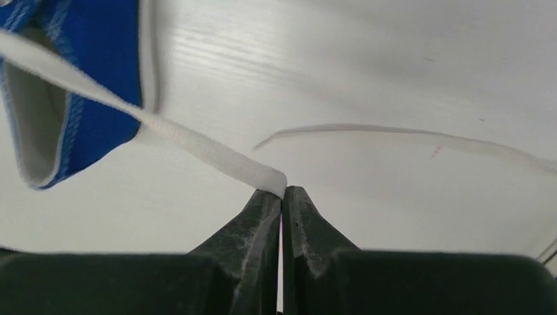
- between point (50, 14) and point (498, 149) which is further from camera
Options: point (50, 14) | point (498, 149)
- point (498, 149)
- In this picture, how far from the camera is point (145, 51)?
Options: 12.3 centimetres | 22.9 centimetres | 3.5 centimetres | 6.6 centimetres
- 22.9 centimetres
- From the camera, how far is point (456, 107)?
Options: 23.4 centimetres | 11.0 centimetres
- 23.4 centimetres
- I want to know how far point (55, 213) is from the camera.
Options: 31.7 centimetres | 15.2 centimetres
- 31.7 centimetres
